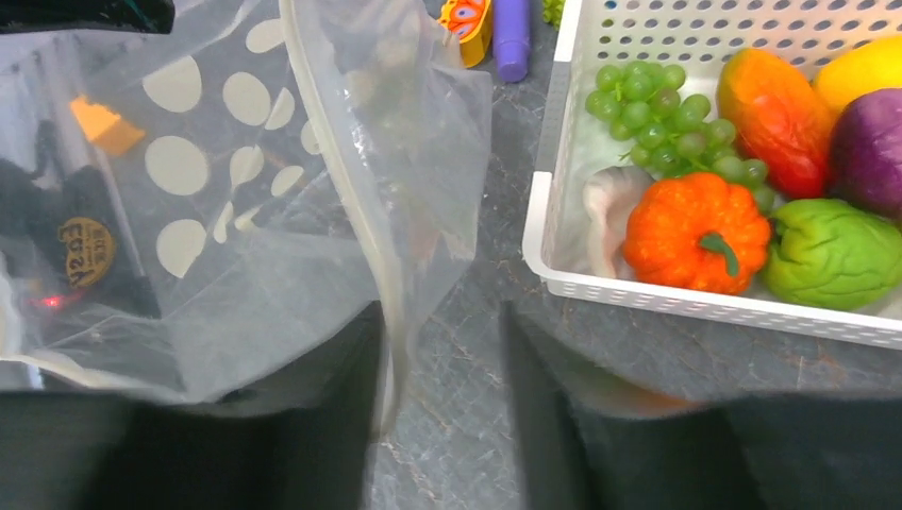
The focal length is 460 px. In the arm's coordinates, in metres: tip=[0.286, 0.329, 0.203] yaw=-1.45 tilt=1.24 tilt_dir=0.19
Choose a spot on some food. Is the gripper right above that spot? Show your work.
Food: pixel (771, 106)
Where the gripper would land: (498, 368)
Offset right in the picture ≈ 0.185 m
Offset up in the picture ≈ 0.153 m
Picture right, in the arm's axes = (cos(yaw), sin(yaw)) = (cos(-1.45), sin(-1.45)) = (0.121, -0.993)
Picture up, in the arm's axes = (-sin(yaw), cos(yaw)) = (0.993, 0.121)
Move = offset right × picture right + offset up × picture up = 0.185 × (0.121, -0.993) + 0.153 × (0.993, 0.121) = (0.174, -0.165) m
Goal = tip + move = (0.286, 0.329) + (0.174, -0.165) = (0.460, 0.164) m
Distance to move = √(0.174² + (-0.165)²) = 0.240 m
Lined up (within 0.02 m)? 0.240 ≥ 0.02, so no
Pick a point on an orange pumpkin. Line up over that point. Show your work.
Orange pumpkin: pixel (697, 228)
Where the gripper would land: (498, 368)
Offset right in the picture ≈ 0.124 m
Offset up in the picture ≈ 0.070 m
Picture right, in the arm's axes = (cos(yaw), sin(yaw)) = (cos(-1.45), sin(-1.45)) = (0.121, -0.993)
Picture up, in the arm's axes = (-sin(yaw), cos(yaw)) = (0.993, 0.121)
Move = offset right × picture right + offset up × picture up = 0.124 × (0.121, -0.993) + 0.070 × (0.993, 0.121) = (0.085, -0.115) m
Goal = tip + move = (0.286, 0.329) + (0.085, -0.115) = (0.371, 0.214) m
Distance to move = √(0.085² + (-0.115)²) = 0.143 m
Lined up before the move (within 0.02 m)? 0.143 ≥ 0.02, so no
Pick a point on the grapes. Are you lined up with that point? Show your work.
Grapes: pixel (660, 117)
Where the gripper would land: (498, 368)
Offset right in the picture ≈ 0.121 m
Offset up in the picture ≈ 0.162 m
Picture right, in the arm's axes = (cos(yaw), sin(yaw)) = (cos(-1.45), sin(-1.45)) = (0.121, -0.993)
Picture up, in the arm's axes = (-sin(yaw), cos(yaw)) = (0.993, 0.121)
Move = offset right × picture right + offset up × picture up = 0.121 × (0.121, -0.993) + 0.162 × (0.993, 0.121) = (0.176, -0.101) m
Goal = tip + move = (0.286, 0.329) + (0.176, -0.101) = (0.462, 0.228) m
Distance to move = √(0.176² + (-0.101)²) = 0.203 m
Lined up (within 0.02 m)? 0.203 ≥ 0.02, so no
